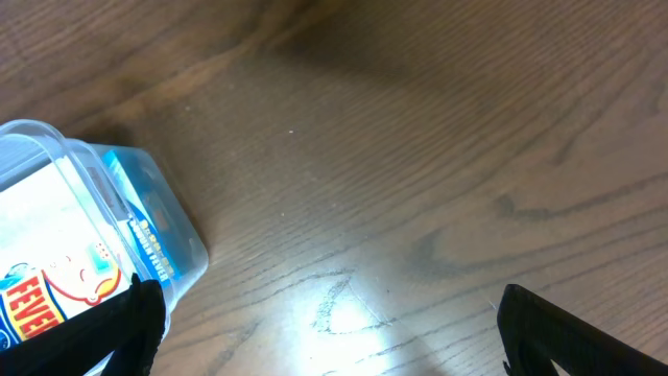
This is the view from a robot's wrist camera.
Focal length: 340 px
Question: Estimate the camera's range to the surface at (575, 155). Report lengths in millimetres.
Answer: Approximately 252 millimetres.

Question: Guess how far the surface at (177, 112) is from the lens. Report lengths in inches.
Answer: Looks like 10.0 inches.

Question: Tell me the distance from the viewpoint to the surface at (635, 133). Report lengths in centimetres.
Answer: It's 24.9 centimetres away.

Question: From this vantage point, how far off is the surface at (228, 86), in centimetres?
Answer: The camera is 25.2 centimetres from the surface at (228, 86).

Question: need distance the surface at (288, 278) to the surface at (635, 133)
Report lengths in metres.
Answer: It comes to 0.283 metres.

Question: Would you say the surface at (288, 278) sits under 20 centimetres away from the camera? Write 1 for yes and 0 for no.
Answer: 0

